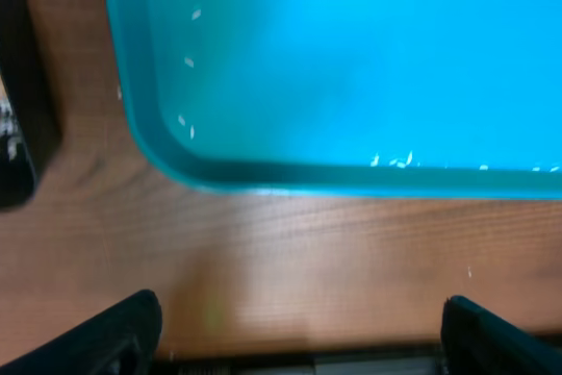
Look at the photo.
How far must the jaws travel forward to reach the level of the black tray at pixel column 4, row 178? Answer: Approximately 10.6 cm
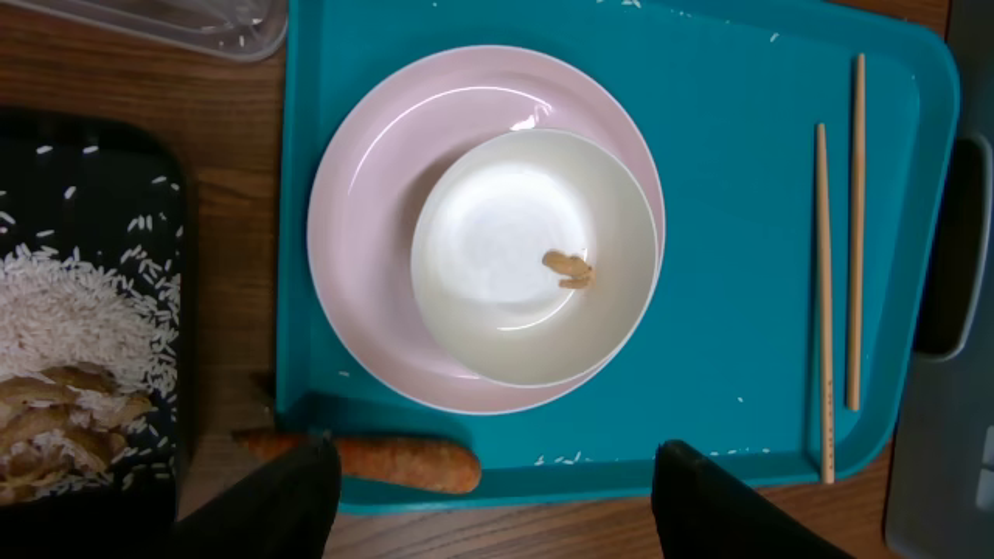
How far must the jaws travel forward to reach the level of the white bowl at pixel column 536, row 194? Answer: Approximately 19.2 cm
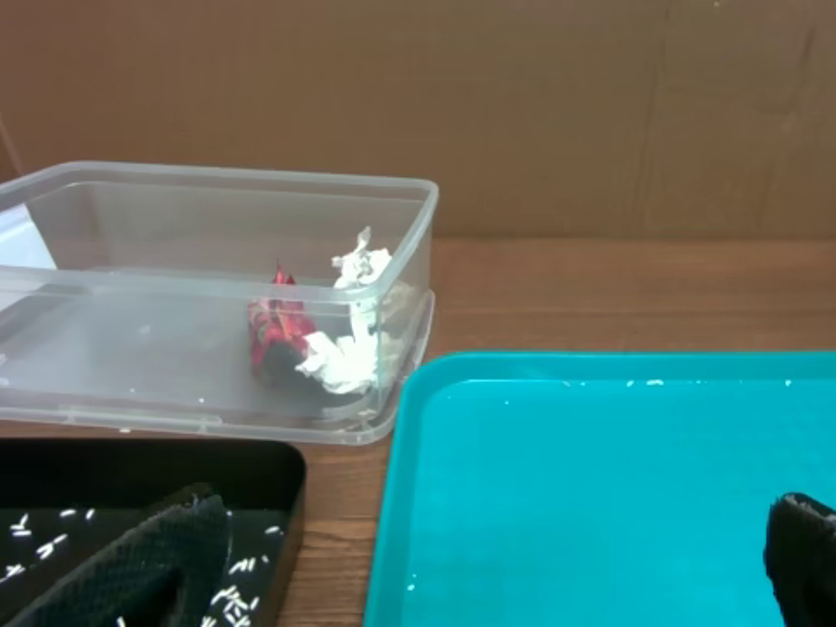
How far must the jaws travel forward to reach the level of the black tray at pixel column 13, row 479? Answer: Approximately 14.6 cm
